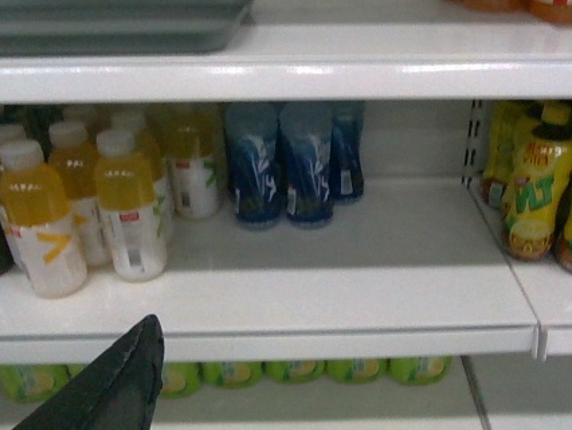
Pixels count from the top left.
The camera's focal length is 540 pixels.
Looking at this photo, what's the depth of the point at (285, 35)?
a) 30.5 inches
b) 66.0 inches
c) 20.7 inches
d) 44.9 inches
c
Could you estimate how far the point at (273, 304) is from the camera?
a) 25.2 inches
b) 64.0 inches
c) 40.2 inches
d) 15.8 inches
a
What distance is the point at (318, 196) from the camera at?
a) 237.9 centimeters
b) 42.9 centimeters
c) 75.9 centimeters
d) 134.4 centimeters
c
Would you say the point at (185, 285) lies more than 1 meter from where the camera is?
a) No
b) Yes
a
